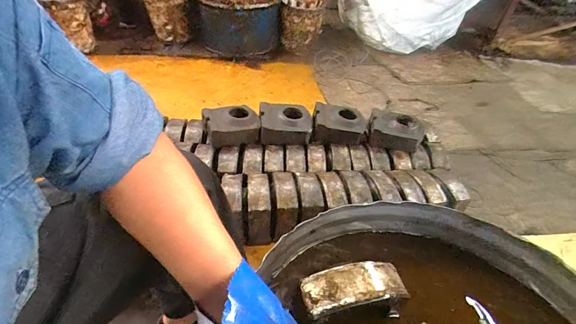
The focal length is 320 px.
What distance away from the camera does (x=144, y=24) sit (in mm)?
2448

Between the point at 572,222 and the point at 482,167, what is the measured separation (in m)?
0.373

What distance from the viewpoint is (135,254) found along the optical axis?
0.419m

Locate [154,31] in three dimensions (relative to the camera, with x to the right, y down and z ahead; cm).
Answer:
(-102.8, -100.2, 242.5)

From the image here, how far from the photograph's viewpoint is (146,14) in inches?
93.60

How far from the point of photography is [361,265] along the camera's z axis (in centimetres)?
48.1

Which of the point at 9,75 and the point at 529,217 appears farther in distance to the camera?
the point at 529,217

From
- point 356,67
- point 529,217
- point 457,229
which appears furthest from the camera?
point 356,67

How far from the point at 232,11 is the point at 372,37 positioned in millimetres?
1119

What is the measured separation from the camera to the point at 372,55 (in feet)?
8.756

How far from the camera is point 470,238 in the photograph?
0.591 metres

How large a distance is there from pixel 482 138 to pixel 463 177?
16.79 inches

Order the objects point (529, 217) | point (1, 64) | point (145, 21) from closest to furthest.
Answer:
point (1, 64) < point (529, 217) < point (145, 21)

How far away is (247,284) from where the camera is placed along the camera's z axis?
1.049 ft

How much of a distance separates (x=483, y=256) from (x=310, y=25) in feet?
7.083

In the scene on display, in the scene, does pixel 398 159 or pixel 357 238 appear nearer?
pixel 357 238

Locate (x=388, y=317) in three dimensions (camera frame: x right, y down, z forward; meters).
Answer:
(0.160, 0.248, 0.504)

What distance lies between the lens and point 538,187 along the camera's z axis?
134.2cm

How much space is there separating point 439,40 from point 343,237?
94.68 inches

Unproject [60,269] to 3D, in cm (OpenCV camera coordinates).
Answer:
(-27.4, 13.0, 38.2)

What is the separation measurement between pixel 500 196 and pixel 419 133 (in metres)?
0.486

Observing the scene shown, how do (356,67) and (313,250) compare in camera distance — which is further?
(356,67)

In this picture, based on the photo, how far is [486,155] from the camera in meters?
1.536
